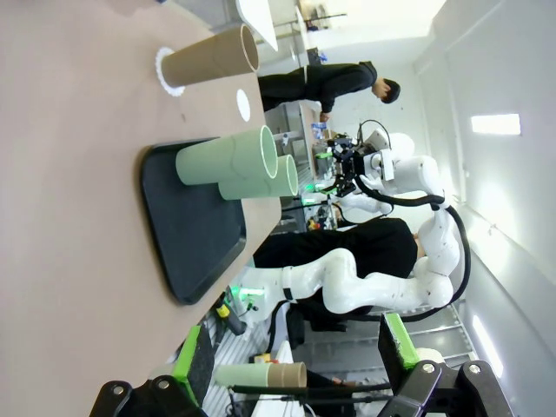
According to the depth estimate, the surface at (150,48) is 0.462 m from the camera.
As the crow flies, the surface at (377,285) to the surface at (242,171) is 0.645 m.
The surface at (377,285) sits 0.935 m from the camera.
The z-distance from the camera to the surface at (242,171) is 0.486 m.
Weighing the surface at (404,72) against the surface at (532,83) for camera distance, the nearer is the surface at (532,83).
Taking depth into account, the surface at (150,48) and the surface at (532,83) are 2.725 m apart.
